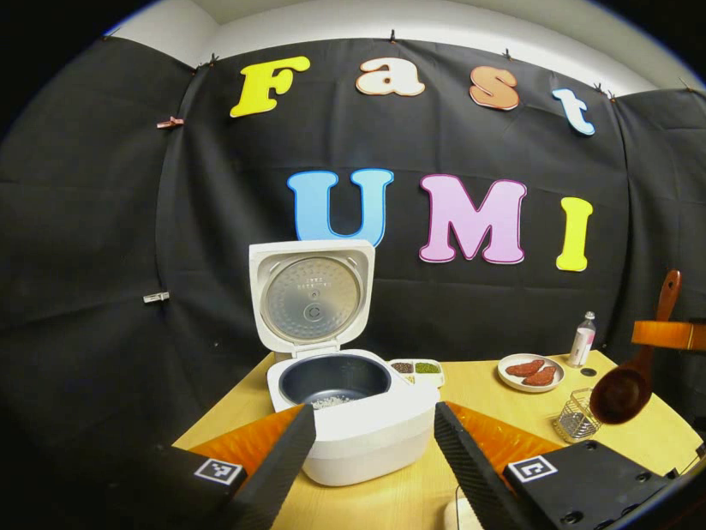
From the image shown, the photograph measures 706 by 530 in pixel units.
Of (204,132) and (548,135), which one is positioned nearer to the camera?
(548,135)

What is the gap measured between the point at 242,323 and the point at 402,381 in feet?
2.135

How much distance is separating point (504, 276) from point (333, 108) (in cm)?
84.8

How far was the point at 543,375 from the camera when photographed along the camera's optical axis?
0.557 metres

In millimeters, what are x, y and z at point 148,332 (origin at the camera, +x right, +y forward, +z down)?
(-730, 746, 253)

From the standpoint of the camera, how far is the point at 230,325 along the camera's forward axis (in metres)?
0.893

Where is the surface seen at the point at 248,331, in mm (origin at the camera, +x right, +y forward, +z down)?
(-371, 892, 260)

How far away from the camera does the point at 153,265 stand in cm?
80.2

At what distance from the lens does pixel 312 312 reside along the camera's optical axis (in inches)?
21.33

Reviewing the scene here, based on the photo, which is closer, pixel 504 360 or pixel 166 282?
pixel 504 360

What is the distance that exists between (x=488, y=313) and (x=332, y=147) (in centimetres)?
79.2

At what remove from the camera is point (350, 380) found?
21.33 inches

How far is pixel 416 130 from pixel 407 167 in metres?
0.156

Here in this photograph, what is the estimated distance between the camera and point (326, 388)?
538mm

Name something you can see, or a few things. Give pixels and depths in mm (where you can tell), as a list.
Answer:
- wooden spoon (622, 392)
- wooden table (367, 525)
- white rice cooker (367, 435): 278 mm
- small bottle (583, 338): 572 mm
- dark inner pot (332, 381): 542 mm
- wire chopstick holder (577, 415)

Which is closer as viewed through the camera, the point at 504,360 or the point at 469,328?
the point at 504,360

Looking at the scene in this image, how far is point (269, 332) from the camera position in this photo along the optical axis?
50.3cm

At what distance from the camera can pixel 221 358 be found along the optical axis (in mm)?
904
